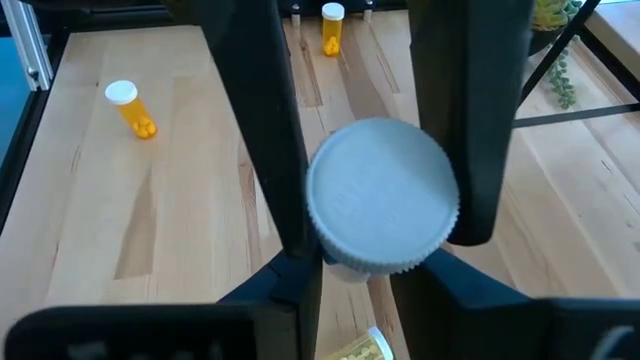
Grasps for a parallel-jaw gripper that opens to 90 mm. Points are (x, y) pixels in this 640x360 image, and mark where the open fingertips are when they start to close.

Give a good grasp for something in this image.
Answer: [[111, 122], [156, 101]]

